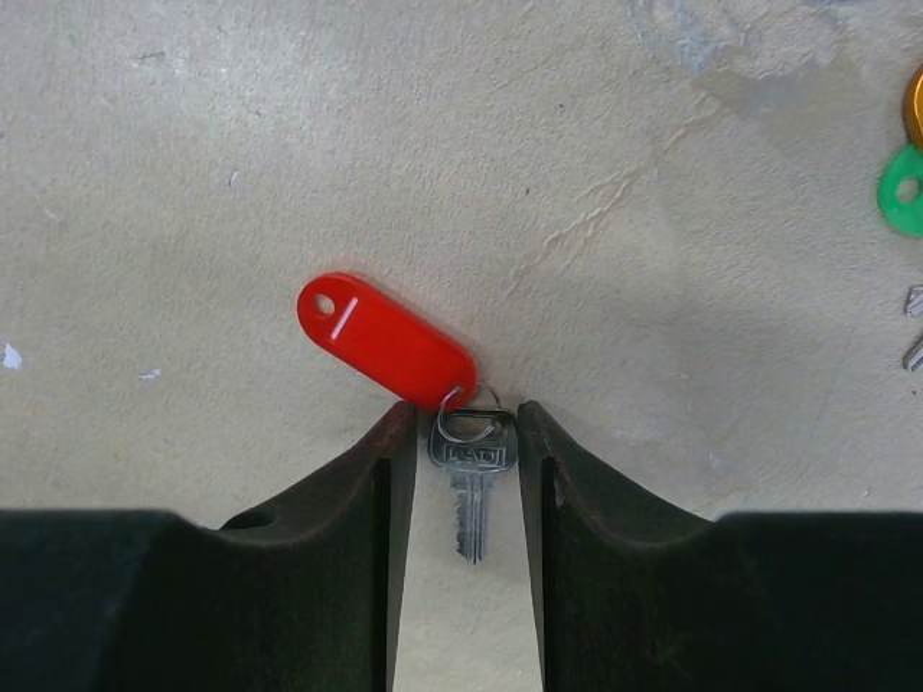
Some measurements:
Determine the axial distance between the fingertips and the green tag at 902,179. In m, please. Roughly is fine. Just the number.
0.03
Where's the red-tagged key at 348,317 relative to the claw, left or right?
left
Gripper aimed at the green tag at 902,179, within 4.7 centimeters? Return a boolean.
false
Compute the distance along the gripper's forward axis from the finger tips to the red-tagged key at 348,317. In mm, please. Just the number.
12
